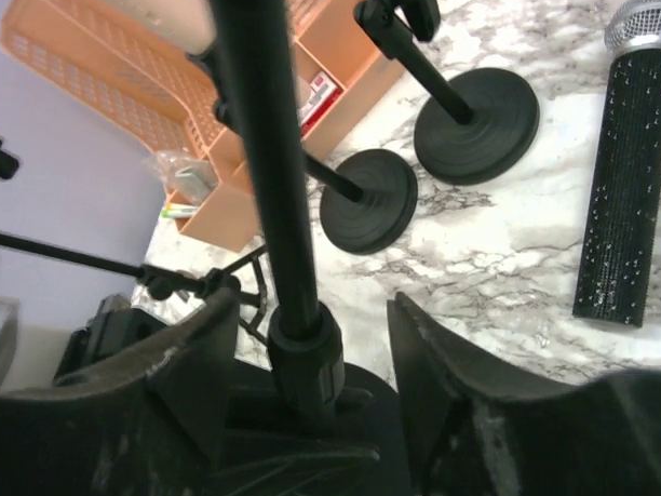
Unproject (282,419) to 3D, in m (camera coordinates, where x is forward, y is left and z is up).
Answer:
(0.176, 0.020, -0.071)

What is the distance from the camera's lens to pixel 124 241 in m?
0.725

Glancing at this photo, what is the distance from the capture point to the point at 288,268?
102 mm

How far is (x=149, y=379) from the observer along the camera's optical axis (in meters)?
0.076

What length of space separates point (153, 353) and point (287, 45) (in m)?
0.068

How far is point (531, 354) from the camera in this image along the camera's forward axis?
1.007 ft

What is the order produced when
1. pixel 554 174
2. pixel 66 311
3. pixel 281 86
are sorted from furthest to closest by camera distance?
pixel 66 311
pixel 554 174
pixel 281 86

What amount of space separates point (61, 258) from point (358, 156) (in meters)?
0.285

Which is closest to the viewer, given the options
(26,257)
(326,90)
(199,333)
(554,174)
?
(199,333)

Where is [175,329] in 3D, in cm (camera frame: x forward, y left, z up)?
(10.9, 4.0, -2.1)

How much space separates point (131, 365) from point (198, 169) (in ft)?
1.234

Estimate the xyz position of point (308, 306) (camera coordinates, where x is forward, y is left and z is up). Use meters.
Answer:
(0.117, 0.006, -0.016)

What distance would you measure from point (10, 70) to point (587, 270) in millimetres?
725

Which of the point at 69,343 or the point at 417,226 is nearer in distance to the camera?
the point at 69,343

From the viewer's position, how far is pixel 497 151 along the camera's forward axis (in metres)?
0.352

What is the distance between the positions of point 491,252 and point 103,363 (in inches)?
12.45

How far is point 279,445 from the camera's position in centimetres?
17.2

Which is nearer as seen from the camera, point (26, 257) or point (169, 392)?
point (169, 392)

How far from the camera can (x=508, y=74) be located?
1.198 feet

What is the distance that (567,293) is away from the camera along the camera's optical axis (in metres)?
0.304

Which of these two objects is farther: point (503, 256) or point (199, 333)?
point (503, 256)

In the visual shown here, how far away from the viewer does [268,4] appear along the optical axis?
0.060 meters

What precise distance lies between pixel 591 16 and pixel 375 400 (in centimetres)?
36.2
